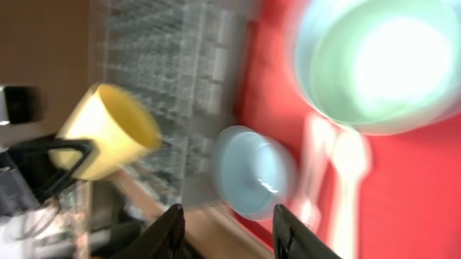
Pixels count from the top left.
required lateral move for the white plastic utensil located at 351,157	Right.
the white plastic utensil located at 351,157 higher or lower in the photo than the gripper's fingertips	Higher.
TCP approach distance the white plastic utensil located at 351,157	0.14 meters.
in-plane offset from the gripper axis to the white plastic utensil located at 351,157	Right by 0.13 meters, then down by 0.06 meters.
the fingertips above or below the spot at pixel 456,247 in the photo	Above.
